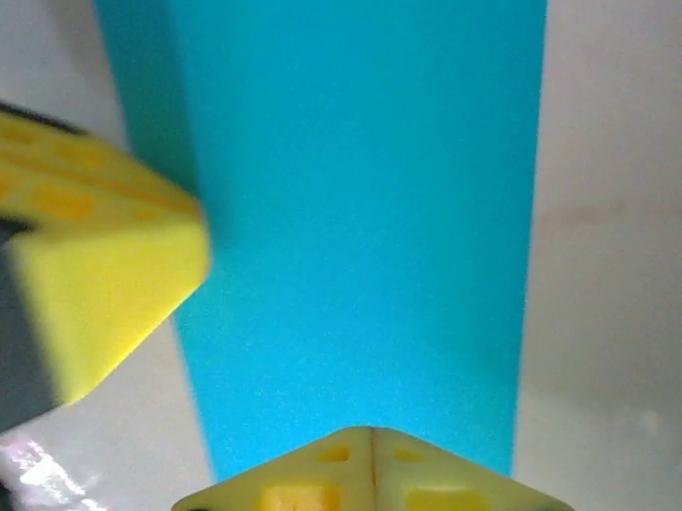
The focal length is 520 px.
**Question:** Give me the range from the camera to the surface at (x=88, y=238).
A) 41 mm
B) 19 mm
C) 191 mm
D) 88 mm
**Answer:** D

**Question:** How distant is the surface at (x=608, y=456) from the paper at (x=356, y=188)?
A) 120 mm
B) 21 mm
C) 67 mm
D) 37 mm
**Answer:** C

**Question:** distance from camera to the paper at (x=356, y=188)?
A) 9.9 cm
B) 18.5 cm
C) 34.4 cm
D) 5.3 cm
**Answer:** A

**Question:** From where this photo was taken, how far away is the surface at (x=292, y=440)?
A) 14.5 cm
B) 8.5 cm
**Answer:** A

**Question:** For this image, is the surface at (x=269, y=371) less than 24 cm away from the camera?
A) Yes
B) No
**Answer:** A

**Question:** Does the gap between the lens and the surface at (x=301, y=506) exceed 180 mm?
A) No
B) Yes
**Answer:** A

